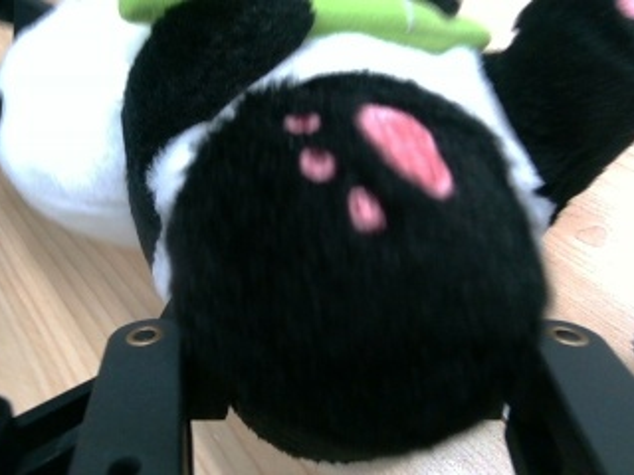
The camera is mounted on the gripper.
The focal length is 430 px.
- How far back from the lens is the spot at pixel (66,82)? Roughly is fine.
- Its depth is about 129 mm.
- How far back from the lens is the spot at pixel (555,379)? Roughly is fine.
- Its depth is about 62 mm.
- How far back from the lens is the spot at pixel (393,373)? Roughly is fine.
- Its depth is about 61 mm.
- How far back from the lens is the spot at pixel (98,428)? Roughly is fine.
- Its depth is about 50 mm.
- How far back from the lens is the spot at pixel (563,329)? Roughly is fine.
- Its depth is about 75 mm.
